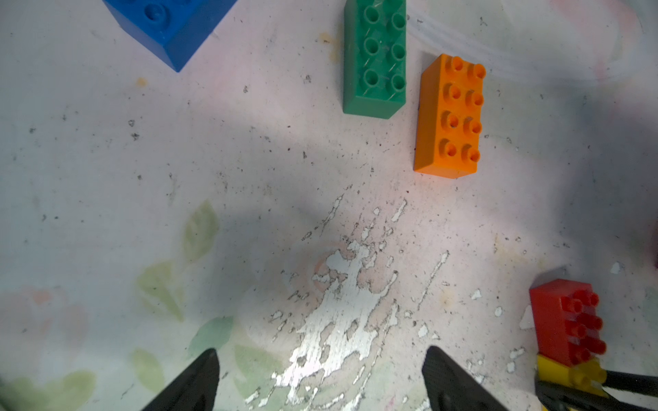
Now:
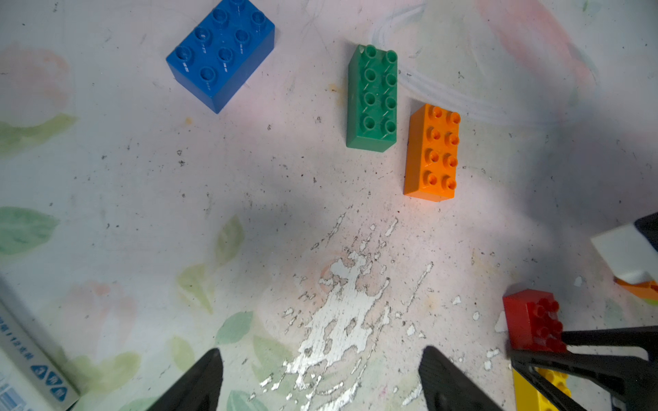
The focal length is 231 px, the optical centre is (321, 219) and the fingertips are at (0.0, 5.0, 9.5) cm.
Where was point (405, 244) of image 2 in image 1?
[415, 230]
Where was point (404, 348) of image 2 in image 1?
[415, 352]
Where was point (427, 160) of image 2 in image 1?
[444, 126]
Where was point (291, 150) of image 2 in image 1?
[274, 118]
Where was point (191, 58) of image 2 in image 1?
out of view
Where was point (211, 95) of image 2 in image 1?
[163, 43]
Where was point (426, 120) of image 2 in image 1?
[443, 74]
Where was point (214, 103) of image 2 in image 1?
[169, 56]
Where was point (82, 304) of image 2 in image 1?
[17, 316]
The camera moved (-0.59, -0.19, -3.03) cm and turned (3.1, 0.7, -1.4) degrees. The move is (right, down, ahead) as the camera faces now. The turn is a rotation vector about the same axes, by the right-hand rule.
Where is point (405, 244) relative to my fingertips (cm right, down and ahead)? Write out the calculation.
In image 1: (415, 230)
Lens distortion: small
With the camera's turn undone = (415, 230) rotated by (-3.1, -0.7, 1.4) degrees = (412, 245)
Disparity in x = 412 - 405 = 7 px, too small to triangulate
Depth by eye: about 18.5 cm
Right of the camera = (x - centre x) * depth / focal length = (405 - 321) * 18.5 / 231 = 6.7 cm
Down from the camera = (y - centre y) * depth / focal length = (244 - 219) * 18.5 / 231 = 2.0 cm
Offset = (right, down, depth) - fingertips = (6.7, 2.0, 18.5) - (0.0, 5.0, 9.5) = (6.7, -3.0, 9.0) cm
Between the fingers? no
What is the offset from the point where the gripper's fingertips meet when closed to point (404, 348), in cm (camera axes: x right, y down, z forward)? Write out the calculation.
In image 1: (415, 352)
Lens distortion: small
With the camera's turn undone = (415, 352) rotated by (-3.1, -0.7, 1.4) degrees = (411, 371)
Disparity in y = 371 - 348 = 23 px
Pixels from centre = 371 - 219 = 152 px
Depth = (focal length * move down - pixels from centre * move ahead) / disparity = (231 * (-0.19) - 152 * (-3.03)) / 23 = (-43.89 - (-460.56)) / 23 = 416.67 / 23 = 18.1 cm
Right of the camera: about 6.5 cm
Down from the camera: about 9.5 cm
Offset = (right, down, depth) - fingertips = (6.5, 9.5, 18.1) - (0.0, 5.0, 9.5) = (6.5, 4.5, 8.6) cm
Between the fingers? no
